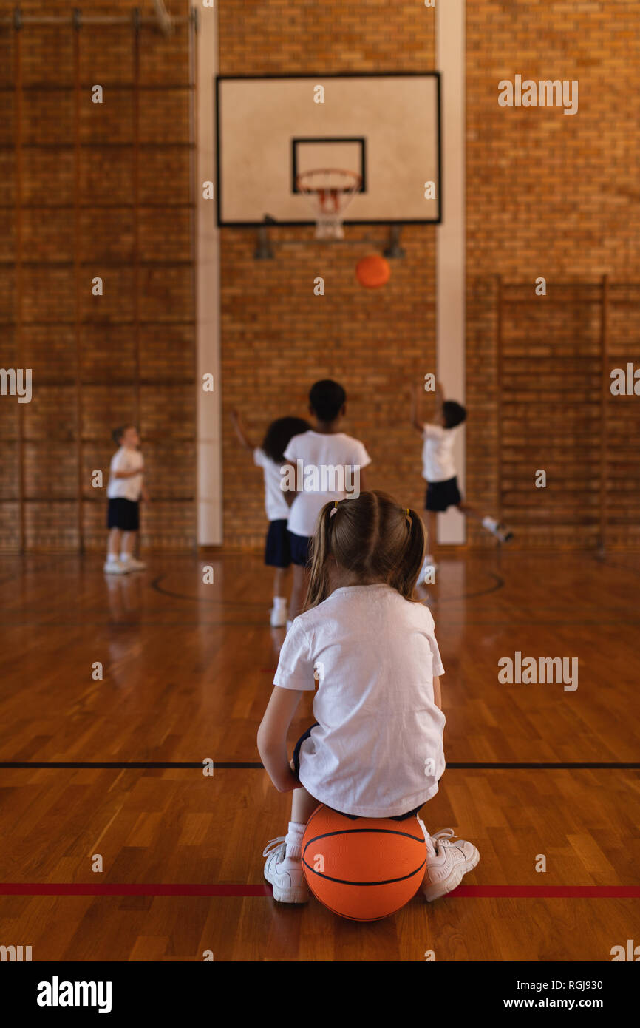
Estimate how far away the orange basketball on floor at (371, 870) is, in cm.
175.6
